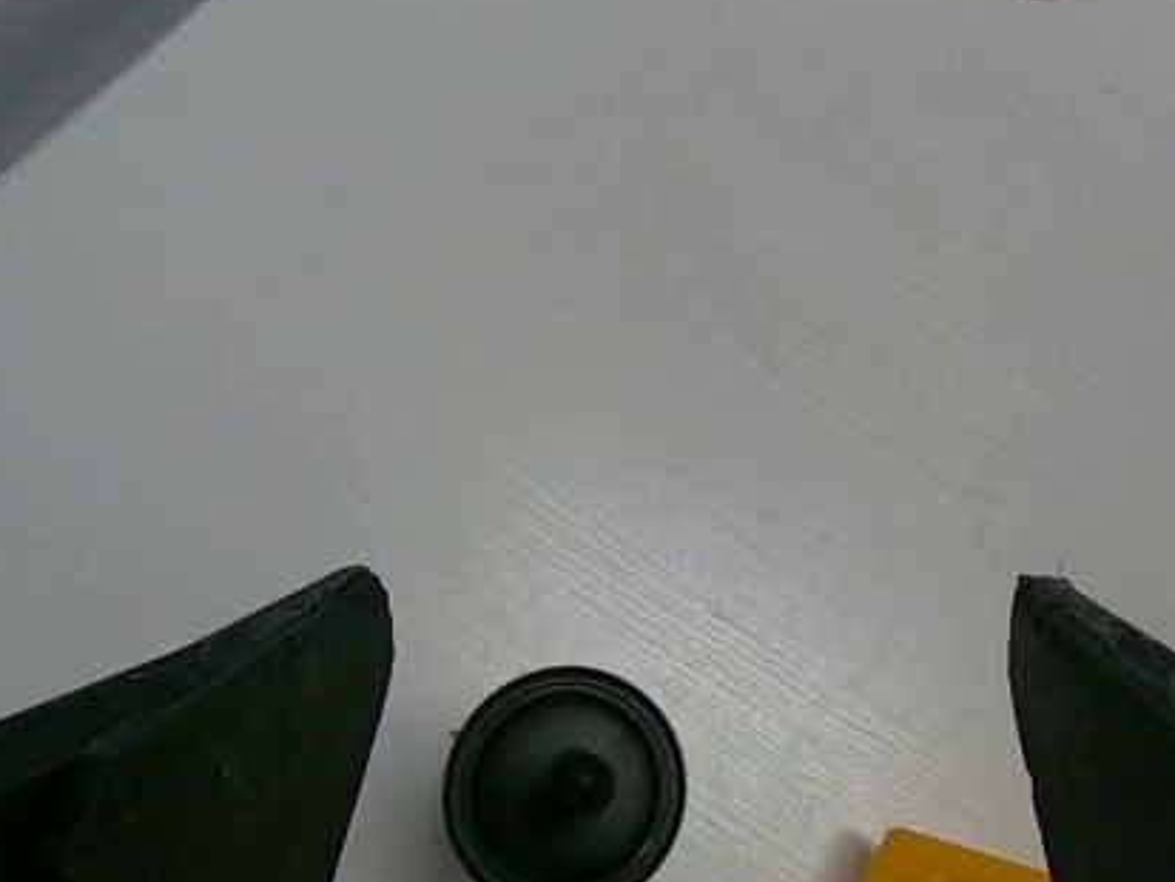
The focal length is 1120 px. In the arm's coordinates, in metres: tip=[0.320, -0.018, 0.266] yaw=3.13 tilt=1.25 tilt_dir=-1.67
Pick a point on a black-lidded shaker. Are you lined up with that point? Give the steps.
Black-lidded shaker: at (564, 792)
Where the gripper would land, going straight down: (564, 726)
Offset right in the picture ≈ 0.001 m
Offset up in the picture ≈ -0.016 m
Picture right, in the arm's axes = (cos(yaw), sin(yaw)) = (cos(3.13), sin(3.13)) = (-1.000, 0.012)
Picture up, in the arm's axes = (-sin(yaw), cos(yaw)) = (-0.012, -1.000)
Move = offset right × picture right + offset up × picture up = 0.001 × (-1.000, 0.012) + (-0.016) × (-0.012, -1.000) = (-0.001, 0.016) m
Goal = tip + move = (0.320, -0.018) + (-0.001, 0.016) = (0.319, -0.002) m
Distance to move = √((-0.001)² + 0.016²) = 0.016 m
Lined up (within 0.02 m)? 0.016 < 0.02, so yes
